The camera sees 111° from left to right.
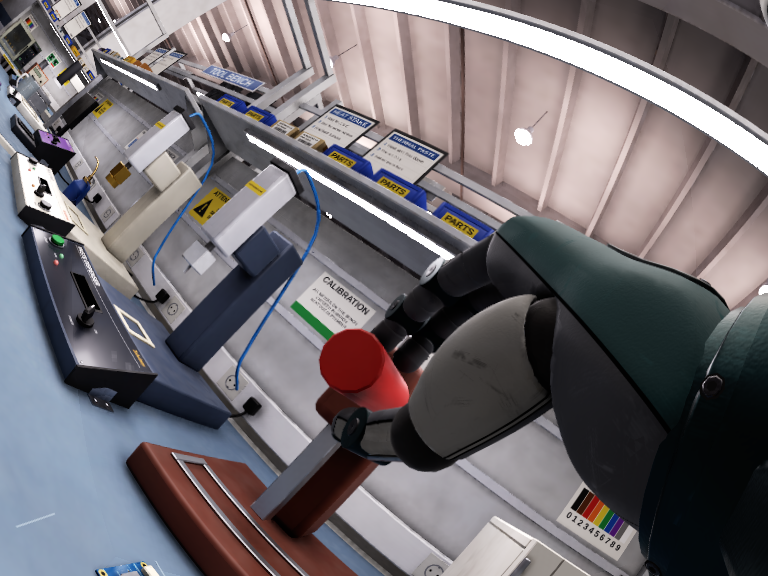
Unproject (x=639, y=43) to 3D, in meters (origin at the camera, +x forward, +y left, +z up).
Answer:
(4.191, -3.733, 3.572)

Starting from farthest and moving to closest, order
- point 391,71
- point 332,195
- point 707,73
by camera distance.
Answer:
point 391,71
point 707,73
point 332,195

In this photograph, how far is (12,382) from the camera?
257mm

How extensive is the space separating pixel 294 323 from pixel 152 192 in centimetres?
56.2

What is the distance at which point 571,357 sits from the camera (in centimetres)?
6.7

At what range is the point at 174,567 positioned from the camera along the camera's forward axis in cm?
26.0

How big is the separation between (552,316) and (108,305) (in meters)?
0.654

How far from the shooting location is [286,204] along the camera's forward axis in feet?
3.948

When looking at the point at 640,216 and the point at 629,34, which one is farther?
the point at 640,216

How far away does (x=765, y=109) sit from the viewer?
3.280 m

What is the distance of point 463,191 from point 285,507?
919.3 cm

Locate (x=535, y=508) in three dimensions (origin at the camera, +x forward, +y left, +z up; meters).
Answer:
(0.717, -0.323, -0.470)

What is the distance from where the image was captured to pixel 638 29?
4029mm

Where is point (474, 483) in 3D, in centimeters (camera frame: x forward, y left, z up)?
(76.5, -19.3, -41.8)

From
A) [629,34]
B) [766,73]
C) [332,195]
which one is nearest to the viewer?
[332,195]

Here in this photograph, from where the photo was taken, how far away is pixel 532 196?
28.254 ft

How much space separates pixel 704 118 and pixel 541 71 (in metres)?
6.650

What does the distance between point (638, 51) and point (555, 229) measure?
660.1cm

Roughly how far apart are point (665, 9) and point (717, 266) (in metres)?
5.065

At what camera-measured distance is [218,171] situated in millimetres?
1340

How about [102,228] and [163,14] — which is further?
[163,14]

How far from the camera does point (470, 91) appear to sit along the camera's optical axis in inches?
293.91

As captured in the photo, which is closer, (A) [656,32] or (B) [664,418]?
(B) [664,418]
